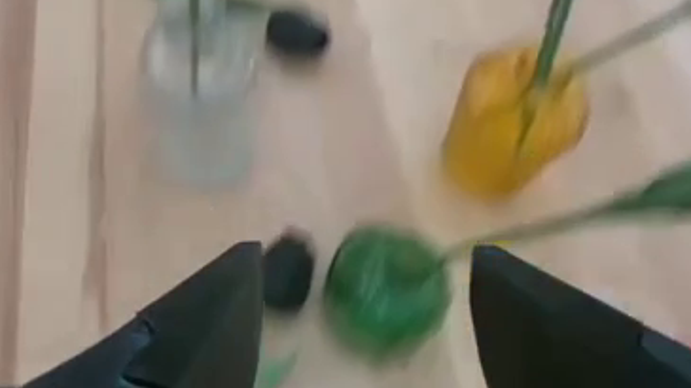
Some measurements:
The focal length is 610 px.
If a scanner swept across the photo starting from its left edge, which would it reach first, the yellow vase @ (512,118) or the green vase @ (385,288)? Answer: the green vase
If a cursor moved straight across the picture from left to right, would it pass the green vase @ (385,288) before the yellow vase @ (512,118)? Answer: yes
